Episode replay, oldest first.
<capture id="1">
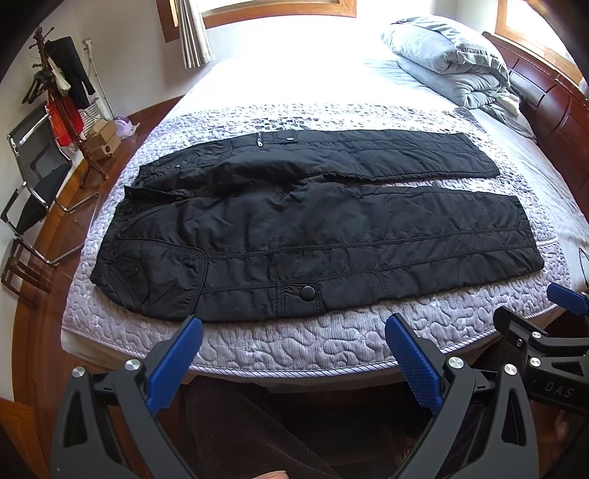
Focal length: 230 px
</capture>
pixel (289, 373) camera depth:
0.253 m
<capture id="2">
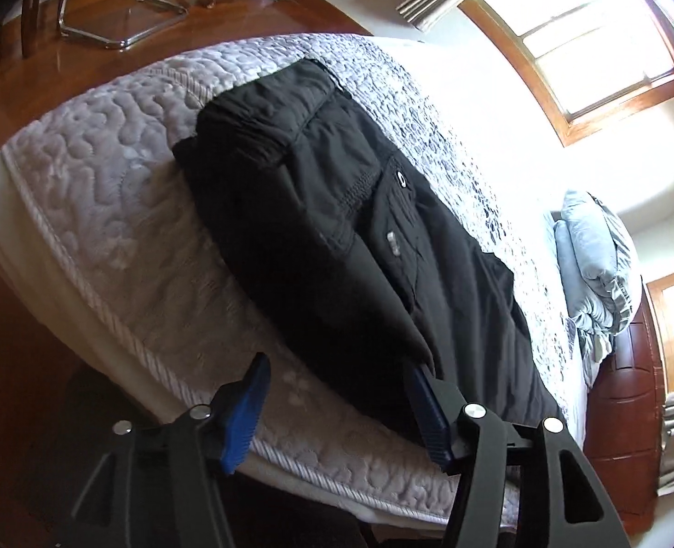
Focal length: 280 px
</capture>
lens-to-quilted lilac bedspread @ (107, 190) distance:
0.131 m
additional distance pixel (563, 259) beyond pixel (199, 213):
0.926 m
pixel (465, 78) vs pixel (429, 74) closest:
pixel (429, 74)
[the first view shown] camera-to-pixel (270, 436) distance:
0.220 m
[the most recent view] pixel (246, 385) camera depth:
0.086 m
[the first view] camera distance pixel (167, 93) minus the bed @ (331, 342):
1.267 m
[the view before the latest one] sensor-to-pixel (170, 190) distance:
0.384 m
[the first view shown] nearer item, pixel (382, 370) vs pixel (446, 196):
pixel (382, 370)
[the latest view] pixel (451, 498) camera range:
0.228 m
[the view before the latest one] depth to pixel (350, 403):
0.595 m
